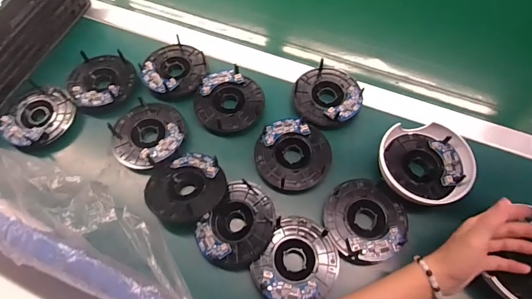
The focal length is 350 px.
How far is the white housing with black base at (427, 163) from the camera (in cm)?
45.7
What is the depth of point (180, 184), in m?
0.43
